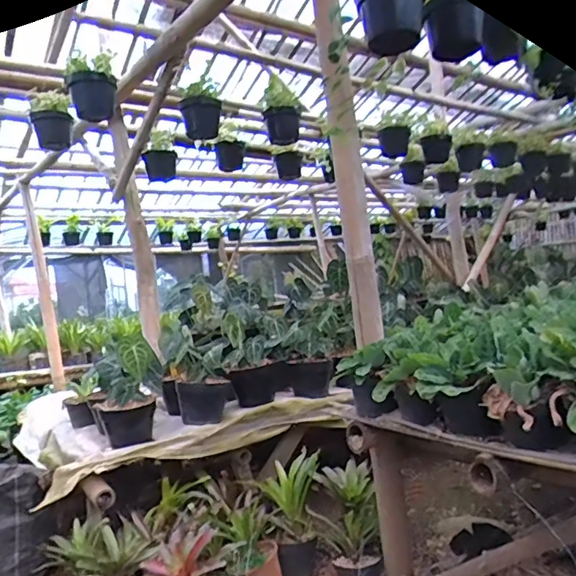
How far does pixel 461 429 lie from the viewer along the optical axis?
114.8cm

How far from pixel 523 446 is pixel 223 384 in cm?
136.1

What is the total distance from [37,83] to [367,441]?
6.186 ft

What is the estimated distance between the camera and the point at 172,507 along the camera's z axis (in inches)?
76.26

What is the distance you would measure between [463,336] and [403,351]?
145 millimetres

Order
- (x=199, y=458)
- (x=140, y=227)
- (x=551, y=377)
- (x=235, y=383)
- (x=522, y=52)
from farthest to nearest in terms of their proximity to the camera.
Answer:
1. (x=140, y=227)
2. (x=235, y=383)
3. (x=199, y=458)
4. (x=522, y=52)
5. (x=551, y=377)

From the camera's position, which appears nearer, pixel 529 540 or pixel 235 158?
pixel 529 540

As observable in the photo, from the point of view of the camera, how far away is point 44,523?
6.467ft

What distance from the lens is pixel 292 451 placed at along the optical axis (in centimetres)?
245.5

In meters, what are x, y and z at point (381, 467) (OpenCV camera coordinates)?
(0.270, 0.520, 1.515)

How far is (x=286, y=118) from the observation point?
207.6cm

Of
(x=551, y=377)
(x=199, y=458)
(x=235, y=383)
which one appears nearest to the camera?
(x=551, y=377)

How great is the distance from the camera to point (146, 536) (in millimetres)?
1730

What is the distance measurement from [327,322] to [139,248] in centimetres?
103.6

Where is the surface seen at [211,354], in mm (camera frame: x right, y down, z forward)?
(-317, 277, 2168)

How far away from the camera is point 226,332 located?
257.0 cm

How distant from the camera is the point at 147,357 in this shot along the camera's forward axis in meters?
2.048

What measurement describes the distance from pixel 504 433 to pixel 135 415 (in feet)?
4.617

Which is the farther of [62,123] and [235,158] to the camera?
[235,158]

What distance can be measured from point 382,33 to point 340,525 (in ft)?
4.789

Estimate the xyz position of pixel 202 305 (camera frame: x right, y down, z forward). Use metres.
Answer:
(-0.453, 0.095, 2.781)

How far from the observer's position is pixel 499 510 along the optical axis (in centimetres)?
219.7

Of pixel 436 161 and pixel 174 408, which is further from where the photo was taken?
pixel 436 161
